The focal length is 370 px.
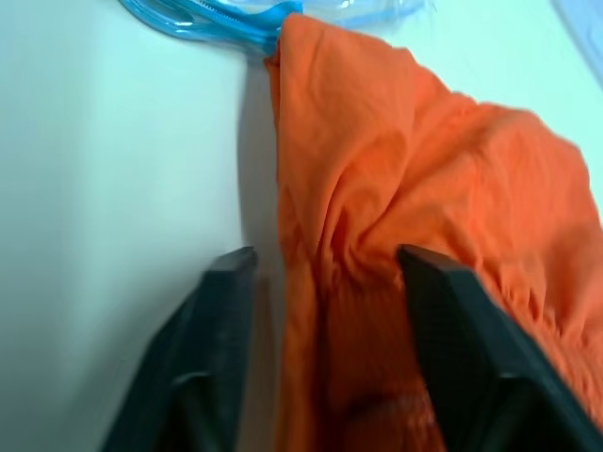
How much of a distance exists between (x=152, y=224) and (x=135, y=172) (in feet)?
0.058

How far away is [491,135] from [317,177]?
87 mm

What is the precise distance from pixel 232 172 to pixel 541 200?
0.131 meters

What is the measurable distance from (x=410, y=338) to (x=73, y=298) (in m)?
0.085

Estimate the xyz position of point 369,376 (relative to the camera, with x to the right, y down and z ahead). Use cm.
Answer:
(1.8, 3.7, 9.0)

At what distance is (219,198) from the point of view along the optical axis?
0.124m

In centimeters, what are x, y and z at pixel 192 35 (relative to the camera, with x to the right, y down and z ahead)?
(-3.8, -7.0, 13.5)

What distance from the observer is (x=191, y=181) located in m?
0.122

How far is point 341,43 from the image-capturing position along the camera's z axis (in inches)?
5.01

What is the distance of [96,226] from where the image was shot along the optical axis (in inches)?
4.05

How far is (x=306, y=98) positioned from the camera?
0.118m

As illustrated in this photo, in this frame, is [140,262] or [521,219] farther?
[521,219]

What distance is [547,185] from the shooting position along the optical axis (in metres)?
0.163

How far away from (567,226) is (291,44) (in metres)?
0.138

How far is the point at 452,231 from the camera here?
120mm

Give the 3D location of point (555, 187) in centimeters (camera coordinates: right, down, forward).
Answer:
(11.5, -1.7, 16.5)

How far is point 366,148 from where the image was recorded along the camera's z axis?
113 mm

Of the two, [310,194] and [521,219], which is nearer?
[310,194]

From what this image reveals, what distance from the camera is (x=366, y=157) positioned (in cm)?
11.3

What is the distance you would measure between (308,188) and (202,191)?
0.038m
